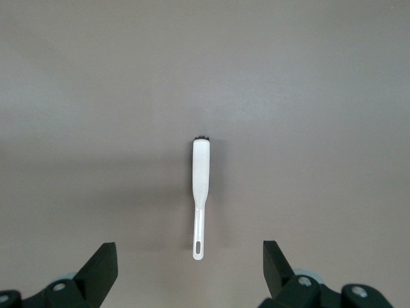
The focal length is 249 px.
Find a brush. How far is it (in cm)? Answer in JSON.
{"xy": [200, 185], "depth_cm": 57.6}
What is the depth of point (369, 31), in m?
0.573
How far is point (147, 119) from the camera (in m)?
0.606
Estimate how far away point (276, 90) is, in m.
0.593
